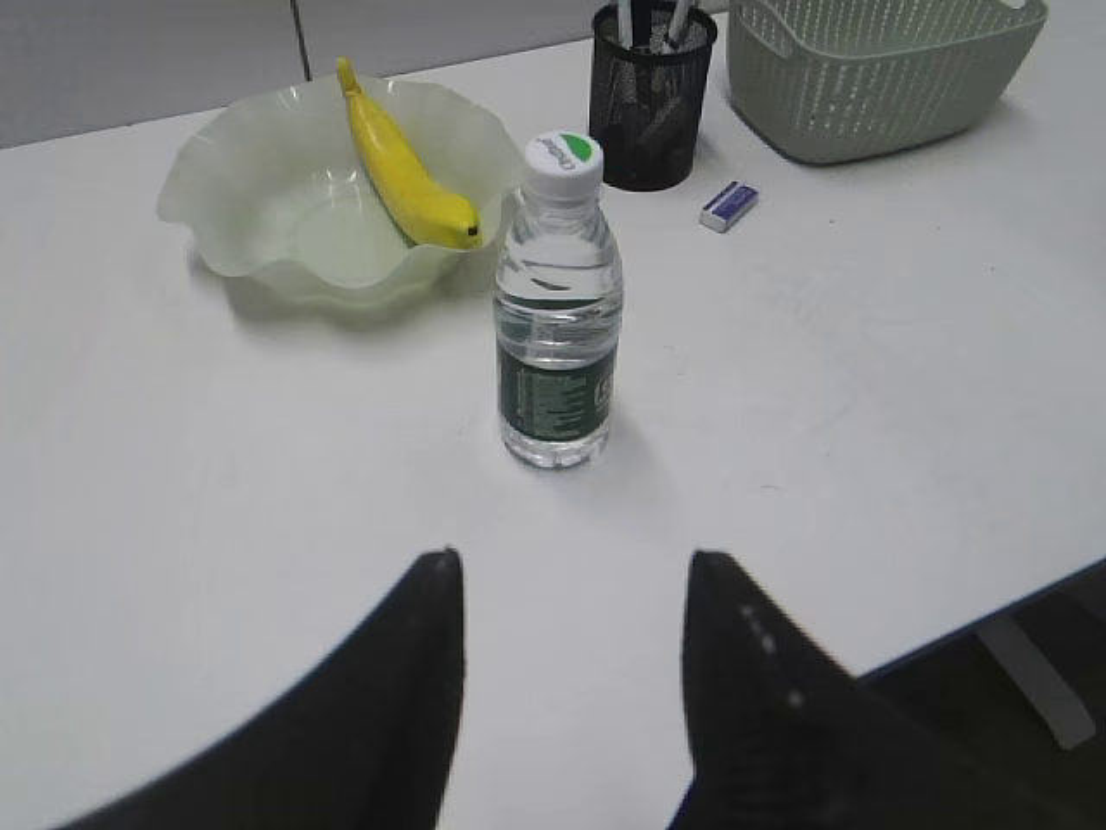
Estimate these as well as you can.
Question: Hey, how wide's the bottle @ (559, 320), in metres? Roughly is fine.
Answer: Somewhere near 0.06 m.

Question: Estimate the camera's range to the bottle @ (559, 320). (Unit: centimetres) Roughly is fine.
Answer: Approximately 36 cm.

